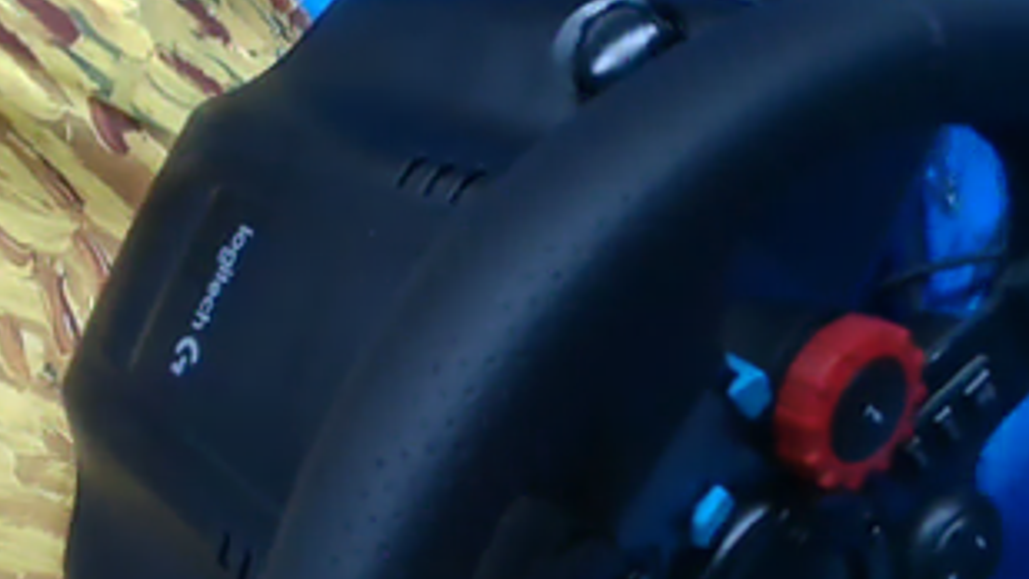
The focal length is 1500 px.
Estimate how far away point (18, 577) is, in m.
0.529
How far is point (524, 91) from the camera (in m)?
0.389
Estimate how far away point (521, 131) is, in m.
0.384
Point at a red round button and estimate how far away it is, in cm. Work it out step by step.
Position in the image: (850, 397)
Edges: (809, 481), (888, 324)
Apparent size = √((888 - 809)² + (481 - 324)²) = 176 px
True size ≈ 3.4 cm
Distance = focal length × true size / apparent size = 1500 × 3.4 / 176 = 29.0 cm
